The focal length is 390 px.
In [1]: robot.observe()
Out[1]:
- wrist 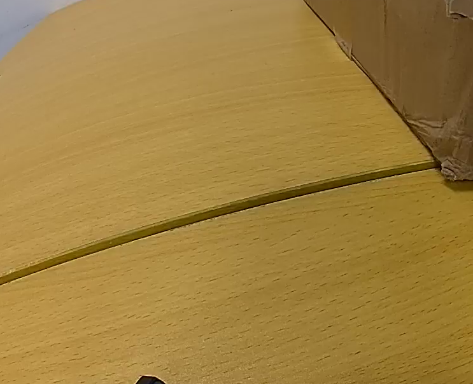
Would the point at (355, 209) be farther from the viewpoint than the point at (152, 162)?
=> No
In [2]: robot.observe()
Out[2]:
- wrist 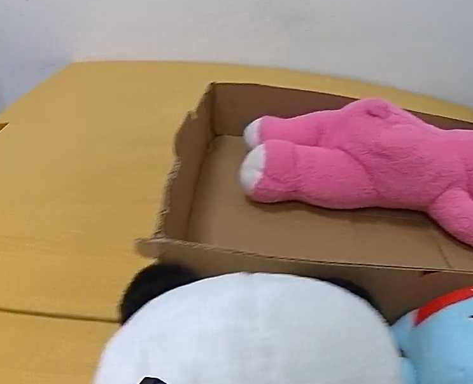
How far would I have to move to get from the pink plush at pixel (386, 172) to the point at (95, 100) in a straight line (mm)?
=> 577mm
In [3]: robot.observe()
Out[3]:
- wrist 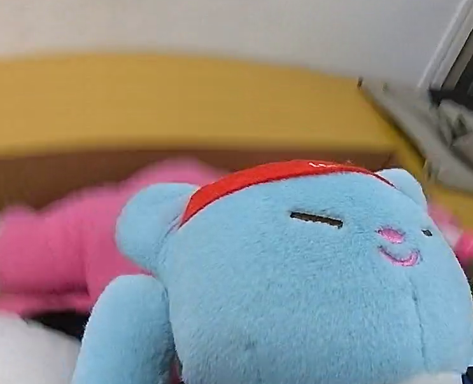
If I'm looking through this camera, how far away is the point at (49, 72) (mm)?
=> 616mm
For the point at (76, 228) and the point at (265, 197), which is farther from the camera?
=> The point at (76, 228)
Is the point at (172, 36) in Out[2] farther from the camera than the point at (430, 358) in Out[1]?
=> Yes
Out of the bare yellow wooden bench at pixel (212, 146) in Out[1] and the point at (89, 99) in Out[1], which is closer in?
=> The bare yellow wooden bench at pixel (212, 146) in Out[1]
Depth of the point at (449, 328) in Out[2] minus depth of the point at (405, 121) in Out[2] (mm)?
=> -203mm
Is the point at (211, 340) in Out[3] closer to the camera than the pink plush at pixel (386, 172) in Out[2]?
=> Yes
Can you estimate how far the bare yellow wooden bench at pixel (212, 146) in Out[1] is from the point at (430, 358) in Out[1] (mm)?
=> 141mm
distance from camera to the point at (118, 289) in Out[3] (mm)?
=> 124mm
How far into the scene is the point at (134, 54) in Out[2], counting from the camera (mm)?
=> 981mm
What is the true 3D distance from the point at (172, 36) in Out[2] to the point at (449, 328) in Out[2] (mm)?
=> 951mm
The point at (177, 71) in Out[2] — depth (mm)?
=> 904mm
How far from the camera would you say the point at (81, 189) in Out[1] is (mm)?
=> 197mm
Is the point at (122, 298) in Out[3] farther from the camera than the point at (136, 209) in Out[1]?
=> No
